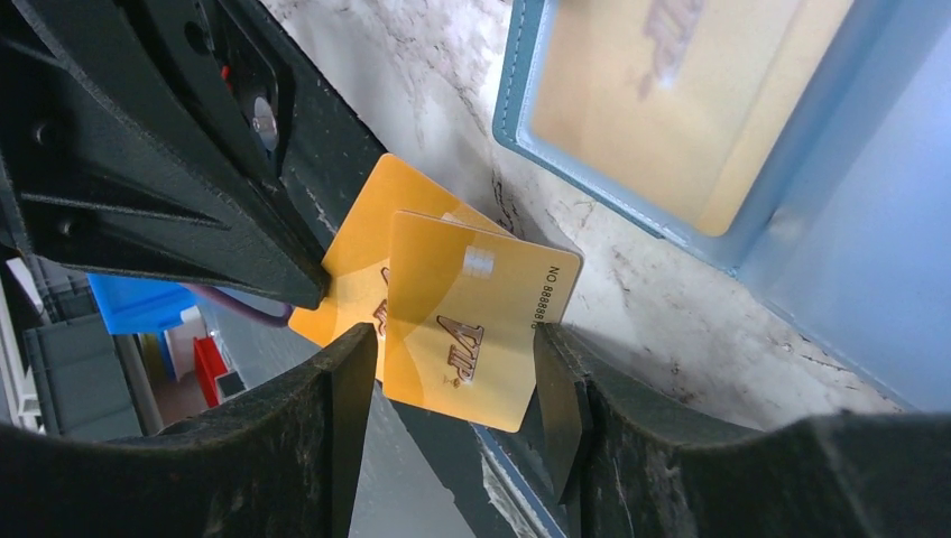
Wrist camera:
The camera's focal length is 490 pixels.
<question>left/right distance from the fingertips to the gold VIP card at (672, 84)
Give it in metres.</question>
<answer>right 0.04</answer>
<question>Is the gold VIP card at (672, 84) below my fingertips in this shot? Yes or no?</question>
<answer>no</answer>
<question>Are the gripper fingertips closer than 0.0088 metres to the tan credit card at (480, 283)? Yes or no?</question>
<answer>no</answer>
